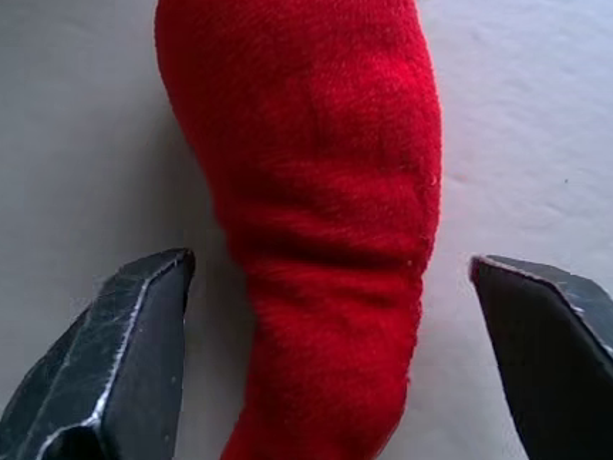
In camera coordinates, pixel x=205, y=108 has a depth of 0.096 meters.
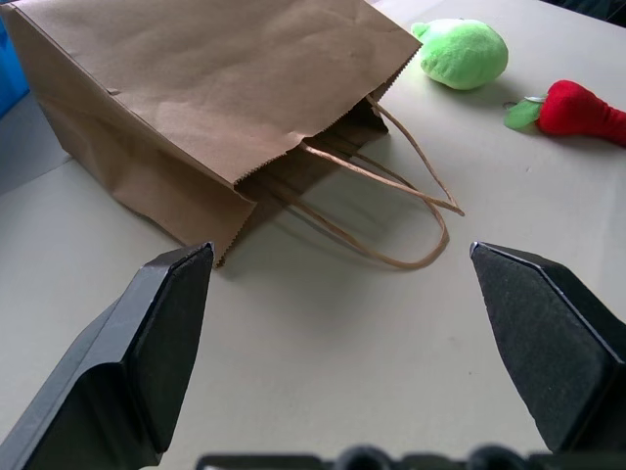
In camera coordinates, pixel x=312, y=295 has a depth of 0.218 meters.
